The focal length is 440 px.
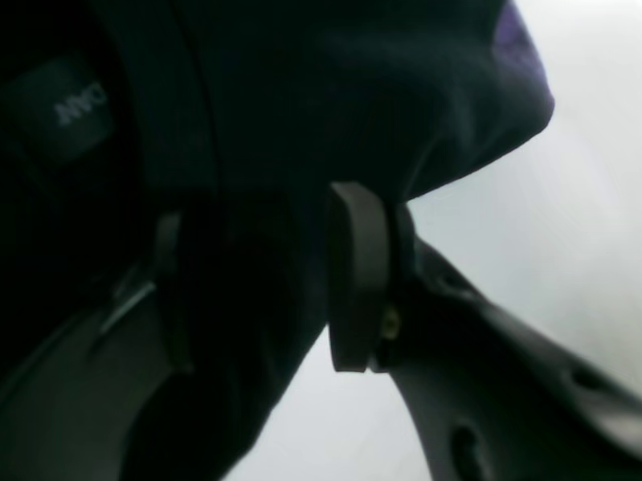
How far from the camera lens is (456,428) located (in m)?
0.07

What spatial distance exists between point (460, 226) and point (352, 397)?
86 millimetres

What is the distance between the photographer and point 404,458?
17.0 centimetres

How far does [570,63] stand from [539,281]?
112 mm

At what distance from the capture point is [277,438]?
0.15 meters

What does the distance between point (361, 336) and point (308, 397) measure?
0.253ft

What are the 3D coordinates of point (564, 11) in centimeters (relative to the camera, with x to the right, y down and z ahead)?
(12.2, -11.6, 23.1)

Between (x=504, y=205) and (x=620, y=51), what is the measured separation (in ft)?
0.39

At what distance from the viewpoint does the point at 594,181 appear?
0.23m

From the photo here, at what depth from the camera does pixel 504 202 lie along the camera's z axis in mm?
206

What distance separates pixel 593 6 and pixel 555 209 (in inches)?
4.48

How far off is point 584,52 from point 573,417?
0.24m

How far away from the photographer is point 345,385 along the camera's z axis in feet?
0.53

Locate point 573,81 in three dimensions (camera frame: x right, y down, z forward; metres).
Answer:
(0.125, -0.079, 0.229)

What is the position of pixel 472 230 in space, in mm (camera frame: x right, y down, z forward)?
(65, -4, 198)

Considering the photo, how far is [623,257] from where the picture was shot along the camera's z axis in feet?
0.78

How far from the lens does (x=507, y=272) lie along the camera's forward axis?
0.20 metres

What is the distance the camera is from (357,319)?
0.09m
